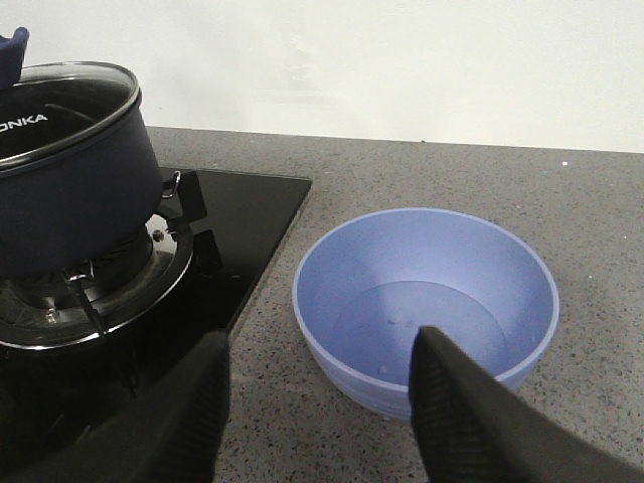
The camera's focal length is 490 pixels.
To find the pot located at (82, 183) in a copy of this photo rotated 180 degrees, should you look on the right or left?

right

Would the horizontal pixel coordinate of the centre be larger than that of the pot located at (82, 183)?

yes

